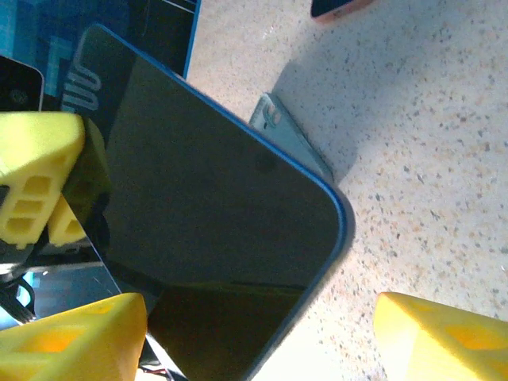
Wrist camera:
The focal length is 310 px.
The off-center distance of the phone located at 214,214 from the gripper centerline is 0.013 m left.
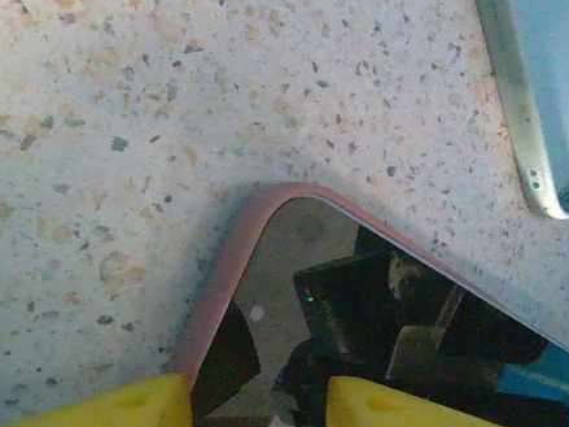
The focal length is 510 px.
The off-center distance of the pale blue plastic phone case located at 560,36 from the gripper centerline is 0.105 m right.
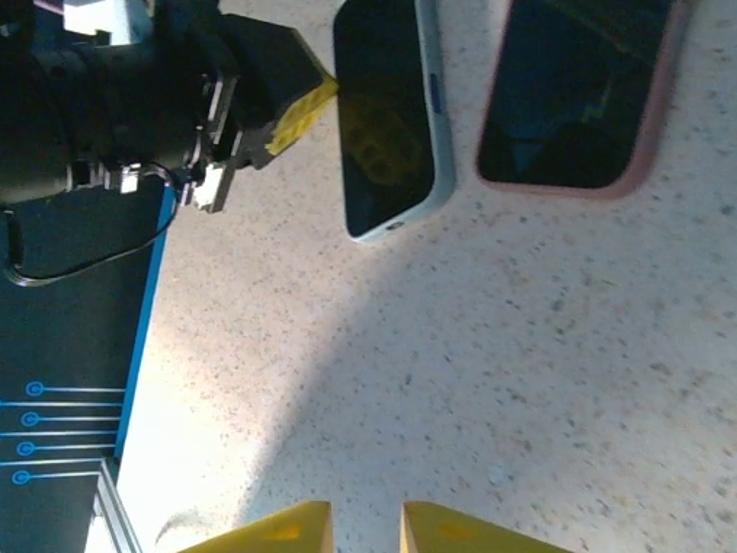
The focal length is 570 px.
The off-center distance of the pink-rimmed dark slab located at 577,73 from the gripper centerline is 0.077 m right.
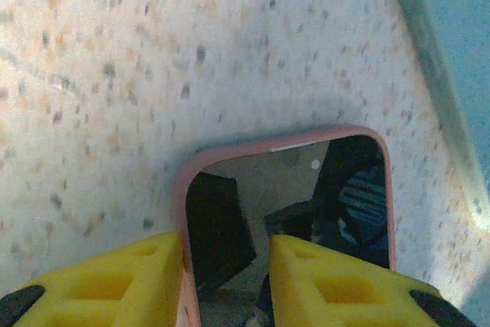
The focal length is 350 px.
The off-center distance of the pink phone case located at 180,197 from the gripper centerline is 0.012 m left.
